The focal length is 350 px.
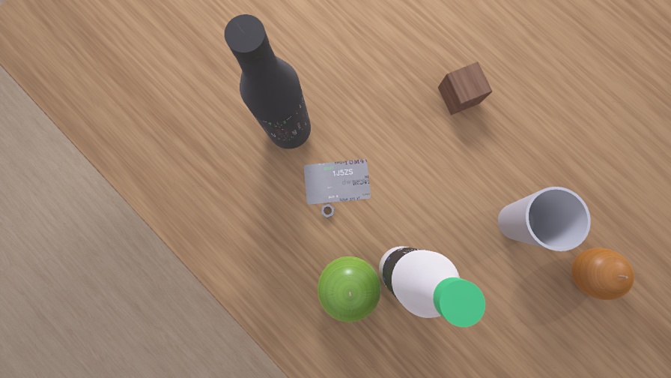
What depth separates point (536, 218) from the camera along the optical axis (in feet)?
1.51

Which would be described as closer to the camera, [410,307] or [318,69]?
[410,307]

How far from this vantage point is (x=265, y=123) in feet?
1.24

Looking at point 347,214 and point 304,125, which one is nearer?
point 304,125

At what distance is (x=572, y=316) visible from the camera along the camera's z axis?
0.45m

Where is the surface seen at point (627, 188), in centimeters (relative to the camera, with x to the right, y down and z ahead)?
(38.9, -0.1, 47.3)

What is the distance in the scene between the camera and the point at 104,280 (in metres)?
1.11

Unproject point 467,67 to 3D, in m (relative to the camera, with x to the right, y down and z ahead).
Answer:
(0.168, -0.155, 0.452)

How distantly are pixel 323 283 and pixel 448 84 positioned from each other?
296 mm

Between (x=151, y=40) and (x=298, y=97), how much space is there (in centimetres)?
29.8

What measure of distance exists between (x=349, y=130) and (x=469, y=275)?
24.9 cm

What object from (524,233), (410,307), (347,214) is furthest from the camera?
(347,214)

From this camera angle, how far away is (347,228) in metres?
0.47

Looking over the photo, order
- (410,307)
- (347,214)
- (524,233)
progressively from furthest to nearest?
(347,214), (524,233), (410,307)

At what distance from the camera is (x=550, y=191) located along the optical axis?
15.45 inches

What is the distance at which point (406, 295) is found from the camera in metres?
0.31

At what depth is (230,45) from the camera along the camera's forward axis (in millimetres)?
259

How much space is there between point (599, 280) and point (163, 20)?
661 mm

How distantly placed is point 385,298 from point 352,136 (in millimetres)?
218

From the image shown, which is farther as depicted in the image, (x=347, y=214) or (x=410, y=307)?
(x=347, y=214)

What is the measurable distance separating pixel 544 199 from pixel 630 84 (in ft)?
0.77

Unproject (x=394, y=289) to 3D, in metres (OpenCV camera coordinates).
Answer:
(0.056, 0.095, 0.336)

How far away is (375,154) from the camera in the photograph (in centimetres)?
48.3
